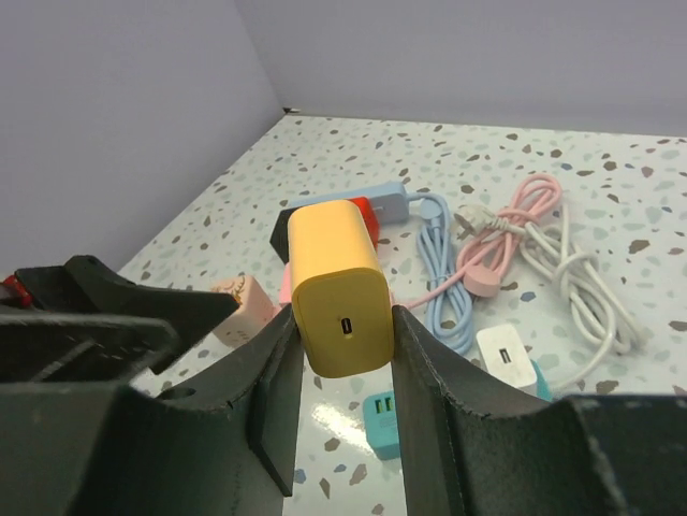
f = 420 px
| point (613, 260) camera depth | 43.8 centimeters |
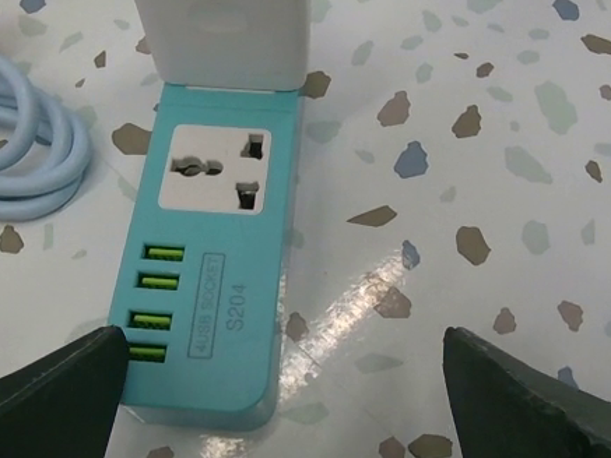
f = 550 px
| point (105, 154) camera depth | 22.0 centimeters |
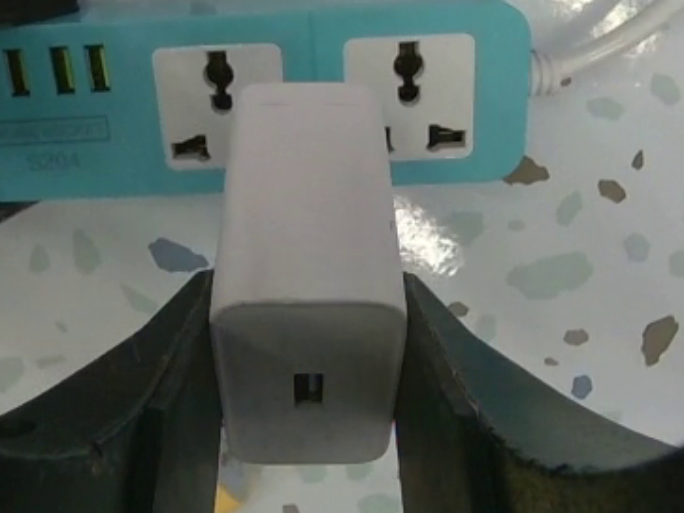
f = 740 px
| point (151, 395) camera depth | 8.7 centimeters |
